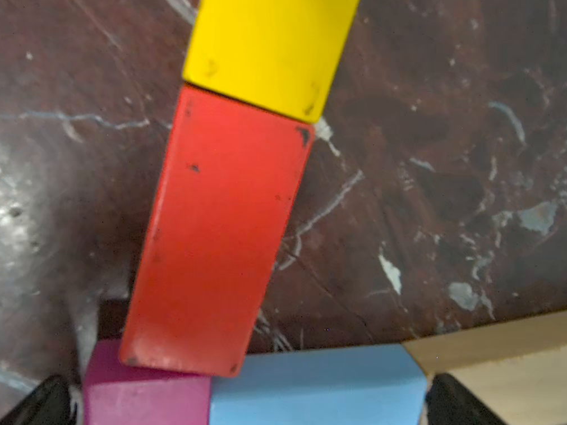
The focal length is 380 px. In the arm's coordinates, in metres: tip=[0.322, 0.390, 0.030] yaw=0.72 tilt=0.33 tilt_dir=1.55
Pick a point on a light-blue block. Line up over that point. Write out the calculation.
Light-blue block: at (313, 417)
Where the gripper would land: (249, 392)
Error right in the picture ~ 0.018 m
Error up in the picture ~ -0.010 m
Picture right, in the arm's axes = (cos(yaw), sin(yaw)) = (cos(0.72), sin(0.72)) = (0.752, 0.659)
Picture up, in the arm's axes = (-sin(yaw), cos(yaw)) = (-0.659, 0.752)
Move = error right * picture right + error up * picture up = 0.018 * (0.752, 0.659) + (-0.010) * (-0.659, 0.752) = (0.020, 0.004) m
Goal = tip + move = (0.322, 0.390) + (0.020, 0.004) = (0.342, 0.394) m
Distance to move = sqrt(0.020**2 + 0.004**2) = 0.02040 m
Lined up before the move (within 0.02 m)? 0.02040 >= 0.02, so no
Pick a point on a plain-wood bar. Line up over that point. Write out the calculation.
Plain-wood bar: at (545, 366)
Where the gripper would land: (249, 392)
Error right in the picture ~ 0.090 m
Error up in the picture ~ -0.005 m (measured parallel to the ground, though from here the point appears above the landing spot)
Picture right, in the arm's axes = (cos(yaw), sin(yaw)) = (cos(0.72), sin(0.72)) = (0.752, 0.659)
Picture up, in the arm's axes = (-sin(yaw), cos(yaw)) = (-0.659, 0.752)
Move = error right * picture right + error up * picture up = 0.090 * (0.752, 0.659) + (-0.005) * (-0.659, 0.752) = (0.071, 0.056) m
Goal = tip + move = (0.322, 0.390) + (0.071, 0.056) = (0.393, 0.446) m
Distance to move = sqrt(0.071**2 + 0.056**2) = 0.090 m
Lined up before the move (within 0.02 m)? 0.090 >= 0.02, so no
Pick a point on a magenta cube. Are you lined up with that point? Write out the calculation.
Magenta cube: at (143, 423)
Where the gripper would land: (249, 392)
Error right in the picture ~ -0.026 m
Error up in the picture ~ -0.004 m
Picture right, in the arm's axes = (cos(yaw), sin(yaw)) = (cos(0.72), sin(0.72)) = (0.752, 0.659)
Picture up, in the arm's axes = (-sin(yaw), cos(yaw)) = (-0.659, 0.752)
Move = error right * picture right + error up * picture up = -0.026 * (0.752, 0.659) + (-0.004) * (-0.659, 0.752) = (-0.017, -0.020) m
Goal = tip + move = (0.322, 0.390) + (-0.017, -0.020) = (0.305, 0.370) m
Distance to move = sqrt((-0.017)**2 + (-0.020)**2) = 0.026 m
Lined up (within 0.02 m)? 0.026 >= 0.02, so no
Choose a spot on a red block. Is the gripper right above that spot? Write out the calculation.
Red block: at (219, 231)
Where the gripper would land: (249, 392)
Error right in the picture ~ -0.008 m
Error up in the picture ~ 0.041 m
Picture right, in the arm's axes = (cos(yaw), sin(yaw)) = (cos(0.72), sin(0.72)) = (0.752, 0.659)
Picture up, in the arm's axes = (-sin(yaw), cos(yaw)) = (-0.659, 0.752)
Move = error right * picture right + error up * picture up = -0.008 * (0.752, 0.659) + 0.041 * (-0.659, 0.752) = (-0.033, 0.026) m
Goal = tip + move = (0.322, 0.390) + (-0.033, 0.026) = (0.289, 0.416) m
Distance to move = sqrt((-0.033)**2 + 0.026**2) = 0.042 m
Lined up (within 0.02 m)? 0.042 >= 0.02, so no
